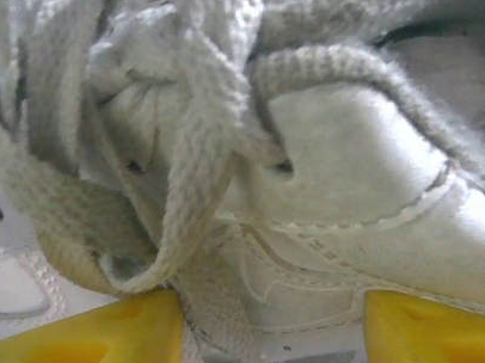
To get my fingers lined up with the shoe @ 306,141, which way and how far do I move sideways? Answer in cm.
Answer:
For the shoe @ 306,141: 0.3 cm to the right.
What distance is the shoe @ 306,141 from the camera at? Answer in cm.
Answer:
Depth: 4.7 cm.
